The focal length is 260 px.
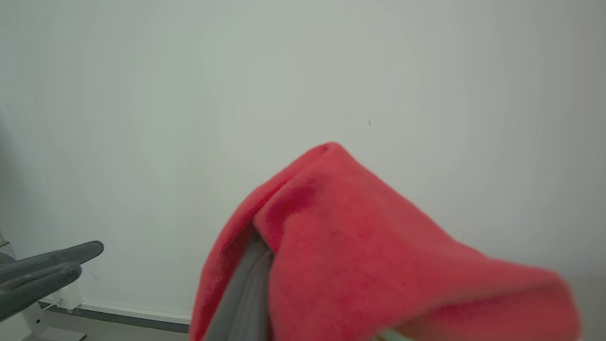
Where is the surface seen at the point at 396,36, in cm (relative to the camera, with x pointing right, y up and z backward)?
(16.1, 23.2, -46.8)

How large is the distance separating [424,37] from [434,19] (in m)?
0.031

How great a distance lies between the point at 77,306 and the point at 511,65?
1344 millimetres

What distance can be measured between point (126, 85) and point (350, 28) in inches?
20.24

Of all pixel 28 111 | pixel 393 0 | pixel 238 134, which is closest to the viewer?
pixel 393 0

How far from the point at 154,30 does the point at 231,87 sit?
0.210 meters

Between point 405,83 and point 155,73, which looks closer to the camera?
point 405,83

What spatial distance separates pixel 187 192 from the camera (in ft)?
2.062

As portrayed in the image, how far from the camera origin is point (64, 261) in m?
0.157

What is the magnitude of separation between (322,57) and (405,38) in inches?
5.76

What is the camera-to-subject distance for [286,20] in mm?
493

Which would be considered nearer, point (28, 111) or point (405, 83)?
point (405, 83)

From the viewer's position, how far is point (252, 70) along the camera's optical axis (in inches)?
20.77

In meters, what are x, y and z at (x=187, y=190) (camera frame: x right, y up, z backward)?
(-0.290, -0.050, -0.627)

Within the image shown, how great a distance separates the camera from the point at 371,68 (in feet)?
1.598

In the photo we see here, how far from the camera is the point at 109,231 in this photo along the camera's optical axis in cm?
71.5

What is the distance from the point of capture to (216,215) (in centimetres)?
62.9

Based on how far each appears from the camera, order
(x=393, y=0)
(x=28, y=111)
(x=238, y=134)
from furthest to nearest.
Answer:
(x=28, y=111) → (x=238, y=134) → (x=393, y=0)

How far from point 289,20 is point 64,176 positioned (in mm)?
763

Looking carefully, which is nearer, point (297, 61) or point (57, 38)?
point (297, 61)

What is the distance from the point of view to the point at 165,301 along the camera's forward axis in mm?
744

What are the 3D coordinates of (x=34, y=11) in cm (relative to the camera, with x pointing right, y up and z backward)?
(-66.7, 39.9, -58.4)

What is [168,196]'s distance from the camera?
2.105ft
